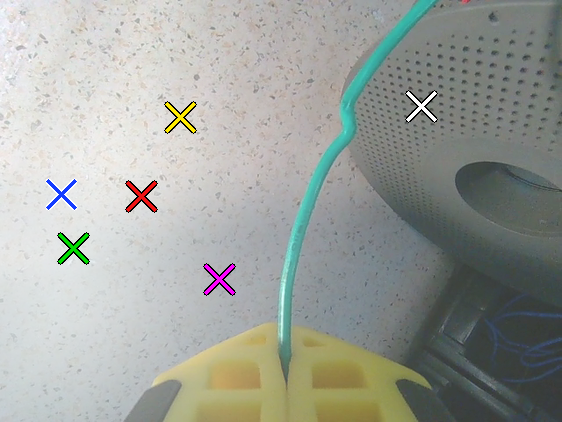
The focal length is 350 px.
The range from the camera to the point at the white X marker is 0.157 m.
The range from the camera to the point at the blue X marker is 0.184 m.
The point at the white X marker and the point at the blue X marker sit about 0.190 m from each other.
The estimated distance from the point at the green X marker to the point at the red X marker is 0.046 m.
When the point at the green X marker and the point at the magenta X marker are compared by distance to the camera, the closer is the point at the green X marker.
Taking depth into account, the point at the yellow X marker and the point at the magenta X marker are 0.103 m apart.
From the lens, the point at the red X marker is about 0.199 m away.
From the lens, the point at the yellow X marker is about 0.202 m away.
